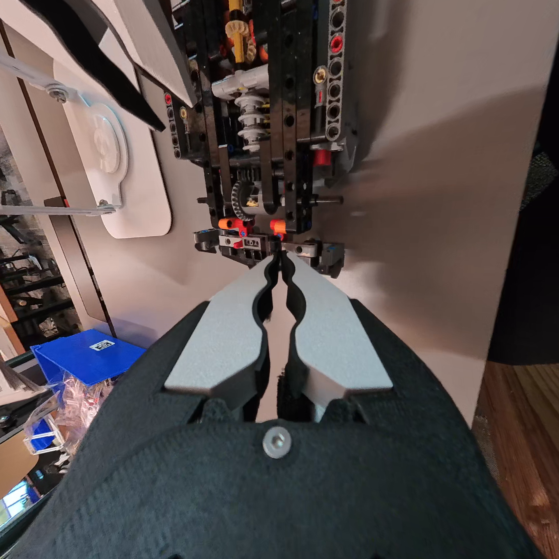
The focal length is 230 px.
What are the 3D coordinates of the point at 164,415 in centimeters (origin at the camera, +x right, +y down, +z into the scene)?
(-2.8, 3.3, 5.7)

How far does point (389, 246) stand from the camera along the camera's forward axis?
6.64 inches

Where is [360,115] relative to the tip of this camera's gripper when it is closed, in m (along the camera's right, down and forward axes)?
(0.053, -0.091, 0.001)

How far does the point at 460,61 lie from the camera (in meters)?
0.123

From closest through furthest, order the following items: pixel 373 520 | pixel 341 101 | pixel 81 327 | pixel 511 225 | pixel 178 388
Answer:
pixel 373 520
pixel 178 388
pixel 341 101
pixel 511 225
pixel 81 327

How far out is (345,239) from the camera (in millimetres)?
184

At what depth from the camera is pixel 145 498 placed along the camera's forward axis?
0.137 ft

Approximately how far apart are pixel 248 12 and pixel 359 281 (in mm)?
174

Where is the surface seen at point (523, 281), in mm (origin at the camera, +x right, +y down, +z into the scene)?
(209, 2, 201)

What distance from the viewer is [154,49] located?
98 mm

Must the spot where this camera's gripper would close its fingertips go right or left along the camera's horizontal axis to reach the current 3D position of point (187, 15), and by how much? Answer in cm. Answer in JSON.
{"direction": "left", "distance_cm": 5.3}

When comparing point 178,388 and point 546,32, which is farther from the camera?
point 546,32

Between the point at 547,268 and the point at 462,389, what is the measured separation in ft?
0.411

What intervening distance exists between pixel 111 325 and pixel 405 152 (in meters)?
0.585

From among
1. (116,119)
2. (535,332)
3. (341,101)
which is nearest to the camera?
(341,101)

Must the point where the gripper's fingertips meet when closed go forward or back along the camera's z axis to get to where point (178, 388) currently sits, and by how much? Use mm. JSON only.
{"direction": "back", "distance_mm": 88}

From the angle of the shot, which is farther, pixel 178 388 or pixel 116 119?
pixel 116 119

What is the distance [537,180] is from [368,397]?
1.274ft

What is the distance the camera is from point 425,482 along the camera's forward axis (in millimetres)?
44

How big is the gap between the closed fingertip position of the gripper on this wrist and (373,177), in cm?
8.4

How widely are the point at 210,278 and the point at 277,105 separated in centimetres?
19.9

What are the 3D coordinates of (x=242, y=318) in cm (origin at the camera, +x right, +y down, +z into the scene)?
(-1.4, 1.4, 8.6)

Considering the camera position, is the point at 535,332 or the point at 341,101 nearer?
the point at 341,101

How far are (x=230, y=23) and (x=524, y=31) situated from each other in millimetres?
139

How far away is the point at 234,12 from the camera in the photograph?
0.117 meters

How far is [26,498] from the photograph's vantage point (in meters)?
4.249

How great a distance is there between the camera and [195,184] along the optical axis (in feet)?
0.803
